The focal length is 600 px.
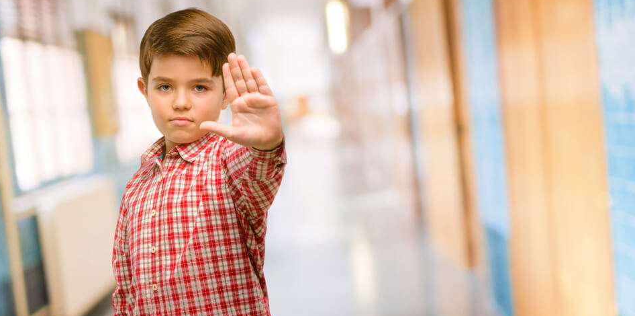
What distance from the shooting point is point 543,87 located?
8.14 ft

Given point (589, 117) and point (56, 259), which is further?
point (56, 259)

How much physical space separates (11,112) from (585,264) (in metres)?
3.04

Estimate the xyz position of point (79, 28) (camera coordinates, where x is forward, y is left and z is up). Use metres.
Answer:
(4.31, 1.70, 0.92)

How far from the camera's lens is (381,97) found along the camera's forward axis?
27.5ft

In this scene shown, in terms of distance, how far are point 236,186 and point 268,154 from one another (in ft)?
0.27

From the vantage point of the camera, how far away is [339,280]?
4.30 meters

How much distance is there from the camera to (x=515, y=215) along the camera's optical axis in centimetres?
300

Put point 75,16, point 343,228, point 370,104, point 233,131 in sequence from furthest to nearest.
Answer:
point 370,104
point 343,228
point 75,16
point 233,131

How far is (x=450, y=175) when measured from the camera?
4616 millimetres

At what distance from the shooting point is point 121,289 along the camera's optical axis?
94 centimetres

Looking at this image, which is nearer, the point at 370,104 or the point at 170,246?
the point at 170,246

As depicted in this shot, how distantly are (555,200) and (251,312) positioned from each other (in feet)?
5.98

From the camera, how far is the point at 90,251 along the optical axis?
152 inches

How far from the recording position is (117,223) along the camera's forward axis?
0.95 metres

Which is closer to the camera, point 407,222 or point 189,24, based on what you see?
point 189,24

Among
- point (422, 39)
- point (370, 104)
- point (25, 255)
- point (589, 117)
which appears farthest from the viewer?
point (370, 104)

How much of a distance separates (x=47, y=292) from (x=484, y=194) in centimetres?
276

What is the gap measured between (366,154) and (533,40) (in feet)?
30.7

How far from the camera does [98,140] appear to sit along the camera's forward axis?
4559 mm

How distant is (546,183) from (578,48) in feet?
2.11

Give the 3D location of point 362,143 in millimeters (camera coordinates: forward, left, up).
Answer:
(13002, -975, 311)

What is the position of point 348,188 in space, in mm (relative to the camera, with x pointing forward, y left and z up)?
(9259, -468, -468)
